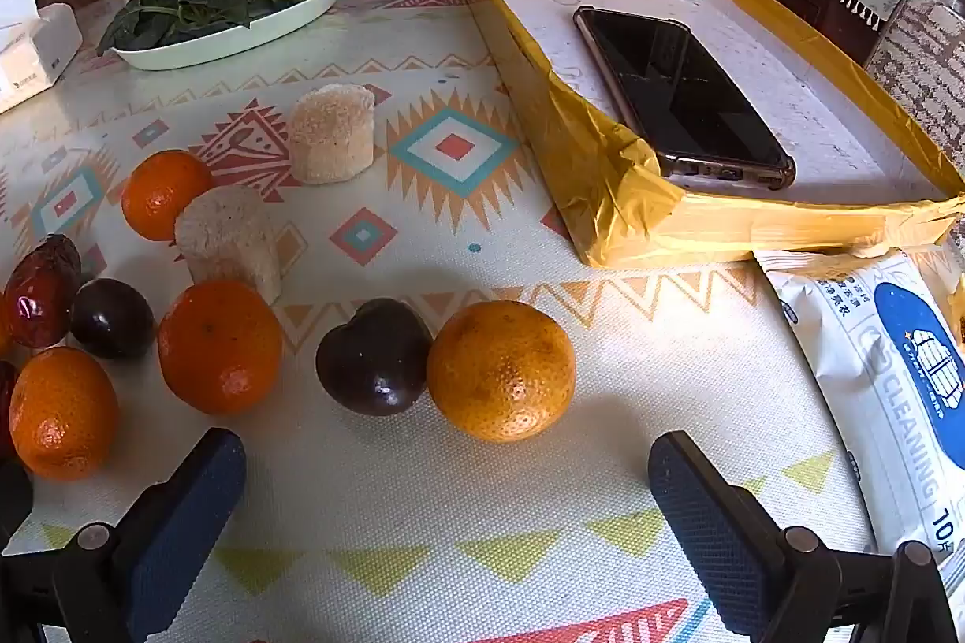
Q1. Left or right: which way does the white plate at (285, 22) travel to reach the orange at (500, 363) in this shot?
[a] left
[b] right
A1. [b] right

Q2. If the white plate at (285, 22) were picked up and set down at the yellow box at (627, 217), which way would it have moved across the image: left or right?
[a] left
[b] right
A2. [b] right

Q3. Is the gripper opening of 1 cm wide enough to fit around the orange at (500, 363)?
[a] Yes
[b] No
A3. [b] No

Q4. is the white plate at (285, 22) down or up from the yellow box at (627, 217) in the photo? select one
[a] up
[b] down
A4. [a] up

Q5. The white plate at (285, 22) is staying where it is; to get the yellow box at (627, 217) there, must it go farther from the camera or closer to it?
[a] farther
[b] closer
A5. [a] farther

